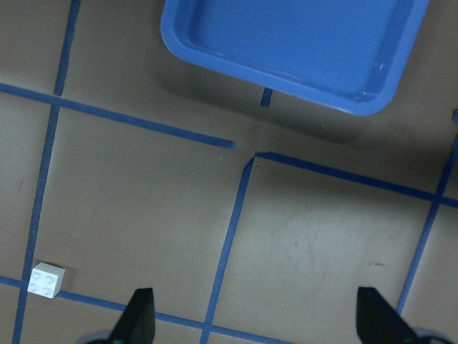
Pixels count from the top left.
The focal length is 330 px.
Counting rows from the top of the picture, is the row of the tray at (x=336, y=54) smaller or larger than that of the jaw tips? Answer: smaller
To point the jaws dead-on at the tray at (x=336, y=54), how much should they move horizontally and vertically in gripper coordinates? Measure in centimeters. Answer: 11.1 to the right / 17.2 up
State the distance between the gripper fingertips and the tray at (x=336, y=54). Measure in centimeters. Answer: 31.9
